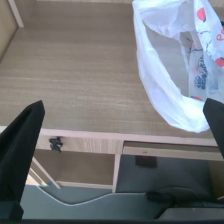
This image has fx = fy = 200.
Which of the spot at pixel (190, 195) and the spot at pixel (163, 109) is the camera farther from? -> the spot at pixel (190, 195)
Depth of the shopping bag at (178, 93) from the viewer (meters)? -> 0.335 meters
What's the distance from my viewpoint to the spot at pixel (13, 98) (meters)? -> 0.436 meters
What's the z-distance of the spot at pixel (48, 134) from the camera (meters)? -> 0.412 meters
